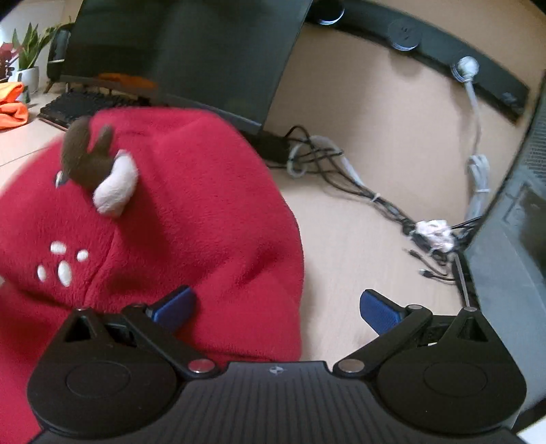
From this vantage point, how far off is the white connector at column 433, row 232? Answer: around 15.4 inches
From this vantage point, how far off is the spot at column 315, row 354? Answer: around 9.1 inches
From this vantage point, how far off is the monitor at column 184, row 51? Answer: around 11.8 inches
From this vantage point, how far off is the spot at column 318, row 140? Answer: around 18.7 inches
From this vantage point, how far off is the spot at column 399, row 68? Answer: around 13.7 inches
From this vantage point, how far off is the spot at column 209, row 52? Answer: around 11.4 inches
